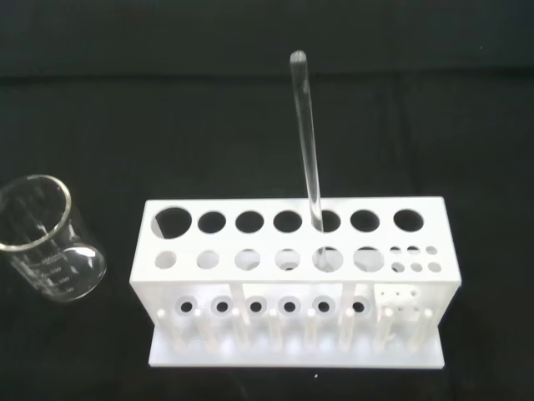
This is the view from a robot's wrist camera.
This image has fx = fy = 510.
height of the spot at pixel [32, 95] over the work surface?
0.0 centimeters

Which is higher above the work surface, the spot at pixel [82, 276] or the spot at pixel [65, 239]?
The spot at pixel [65, 239]

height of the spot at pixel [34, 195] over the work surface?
8.0 centimeters

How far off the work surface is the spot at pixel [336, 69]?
0.0 centimeters

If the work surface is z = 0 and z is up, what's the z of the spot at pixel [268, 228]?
8.9 centimeters

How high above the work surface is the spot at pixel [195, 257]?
8.8 centimeters

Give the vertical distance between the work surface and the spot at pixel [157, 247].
8.7 centimeters

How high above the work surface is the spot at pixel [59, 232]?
8.7 centimeters

